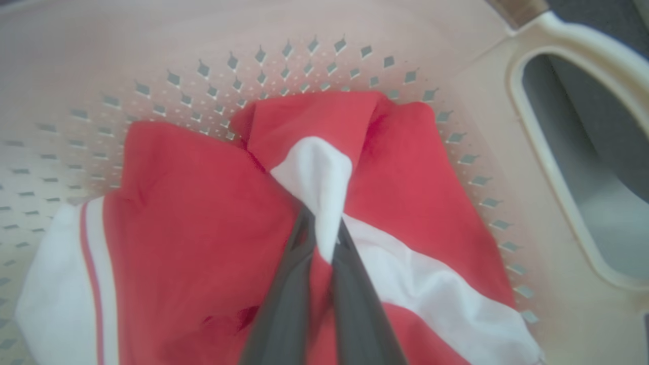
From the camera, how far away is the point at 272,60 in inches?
5.34

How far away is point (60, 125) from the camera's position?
0.377 feet

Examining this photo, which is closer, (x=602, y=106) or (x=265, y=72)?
(x=265, y=72)

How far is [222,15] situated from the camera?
0.344ft

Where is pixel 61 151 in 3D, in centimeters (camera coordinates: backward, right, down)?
(-12.7, -14.7, -2.3)

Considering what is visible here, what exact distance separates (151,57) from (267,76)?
5.9 centimetres

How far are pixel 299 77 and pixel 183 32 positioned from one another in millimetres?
61

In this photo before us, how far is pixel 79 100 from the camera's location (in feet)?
0.361

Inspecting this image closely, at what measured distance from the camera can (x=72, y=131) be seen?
0.122 meters

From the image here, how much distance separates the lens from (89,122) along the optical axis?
0.407 feet

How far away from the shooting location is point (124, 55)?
0.101 meters

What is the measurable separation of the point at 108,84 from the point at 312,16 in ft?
0.331

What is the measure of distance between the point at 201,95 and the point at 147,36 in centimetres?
4.8

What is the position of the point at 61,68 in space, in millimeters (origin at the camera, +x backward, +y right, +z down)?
(-91, -107, -50)

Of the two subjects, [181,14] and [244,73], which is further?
[244,73]

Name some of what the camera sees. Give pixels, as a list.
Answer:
- basket wall (304, 61)
- clothing (315, 167)

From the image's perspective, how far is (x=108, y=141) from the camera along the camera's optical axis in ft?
0.468

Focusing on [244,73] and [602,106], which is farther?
[602,106]
